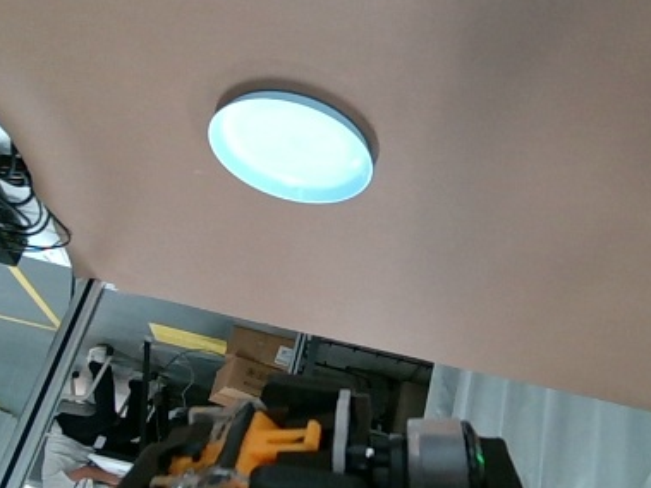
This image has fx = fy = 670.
Prompt: Does the point at (291, 284) lie farther from the camera than the point at (248, 62)?
[A] No [B] Yes
Response: B

Prompt: Depth order question: does the point at (404, 158) come after the point at (121, 7) going away from the camera?
[A] No [B] Yes
Response: B

Prompt: Distance from camera: which is greater, the point at (383, 100) or the point at (28, 471)?
[A] the point at (383, 100) [B] the point at (28, 471)
Response: B

Prompt: How far is it from the point at (248, 62) over to the point at (383, 100)?
[A] 139 millimeters [B] 224 millimeters
Response: A

